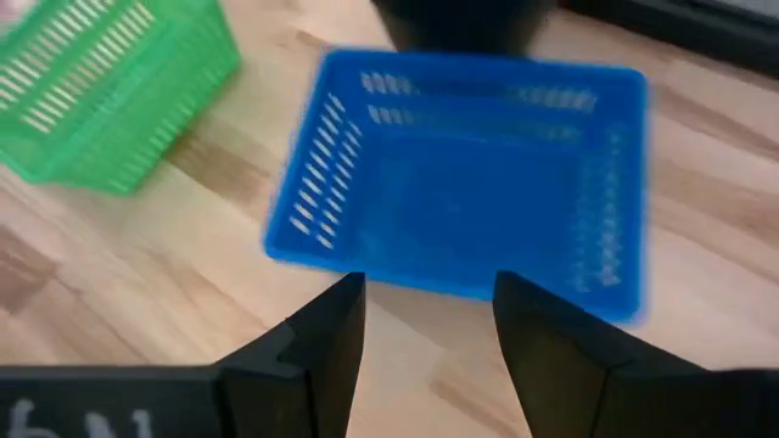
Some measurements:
Euclidean the blue basket at (464, 177)–the back green basket at (119, 65) (cm):
29
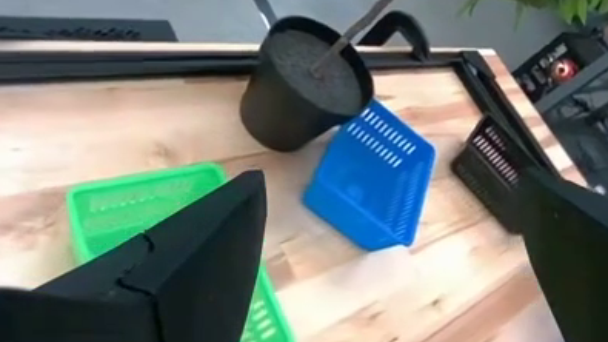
Euclidean the dark pot at (287, 114)–the blue basket at (382, 201) (cm):
17
